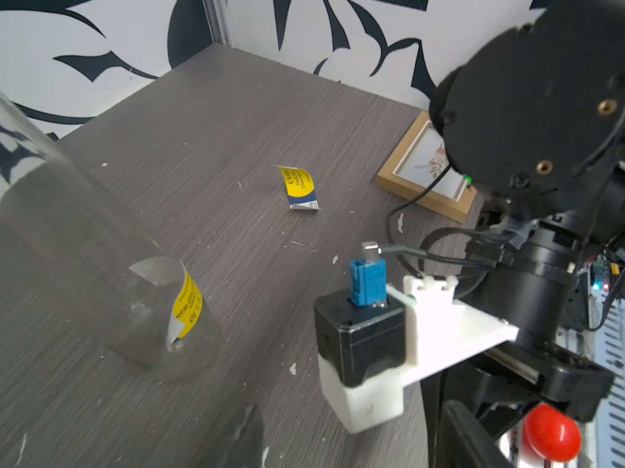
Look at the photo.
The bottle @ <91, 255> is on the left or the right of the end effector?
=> Left
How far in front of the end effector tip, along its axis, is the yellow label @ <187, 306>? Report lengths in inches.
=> Approx. 5.5 in
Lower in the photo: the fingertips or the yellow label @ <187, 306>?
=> The fingertips
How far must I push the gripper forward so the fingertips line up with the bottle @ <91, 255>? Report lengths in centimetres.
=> Approx. 8.9 cm
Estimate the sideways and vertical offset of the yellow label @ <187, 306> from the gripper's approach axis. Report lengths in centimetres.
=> 12.7 cm to the left, then 6.5 cm down
